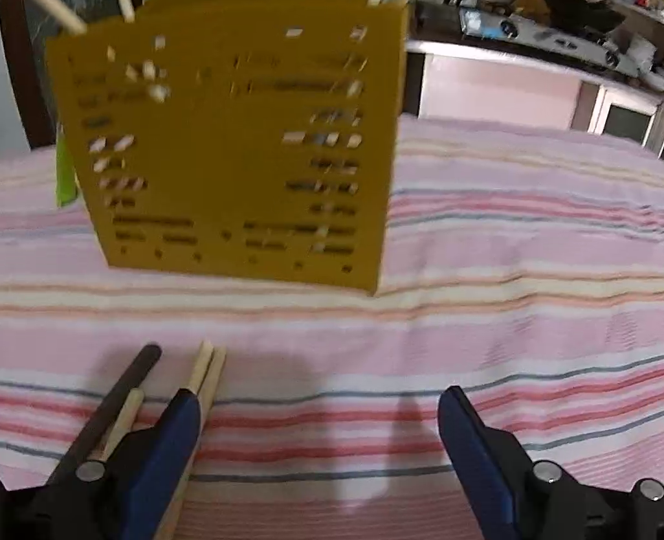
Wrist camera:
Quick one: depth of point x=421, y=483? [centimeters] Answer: 12.0cm.
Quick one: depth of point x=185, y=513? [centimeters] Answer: 10.8cm.
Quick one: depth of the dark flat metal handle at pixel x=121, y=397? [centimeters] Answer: 13.9cm.
